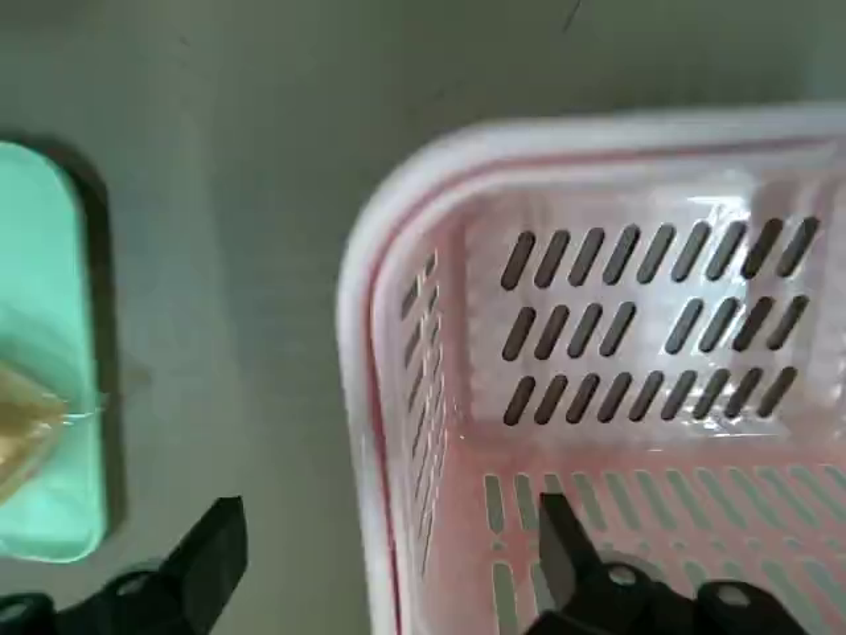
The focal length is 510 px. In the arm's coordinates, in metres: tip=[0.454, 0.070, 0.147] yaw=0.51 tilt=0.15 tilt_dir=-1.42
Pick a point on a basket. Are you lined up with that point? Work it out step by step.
Basket: pixel (591, 310)
Spot straight below the gripper: (396, 499)
Offset right in the image: about 0.093 m
Offset up in the image: about 0.023 m
Image right, in the arm's axes = (cos(yaw), sin(yaw)) = (cos(0.51), sin(0.51)) = (0.873, 0.488)
Image up, in the arm's axes = (-sin(yaw), cos(yaw)) = (-0.488, 0.873)
Move = offset right * image right + offset up * image up = 0.093 * (0.873, 0.488) + 0.023 * (-0.488, 0.873) = (0.070, 0.065) m
New position = tip + move = (0.454, 0.070) + (0.070, 0.065) = (0.524, 0.135) m
Distance to move = sqrt(0.070^2 + 0.065^2) = 0.096 m
Lined up (within 0.02 m)? 0.096 >= 0.02, so no
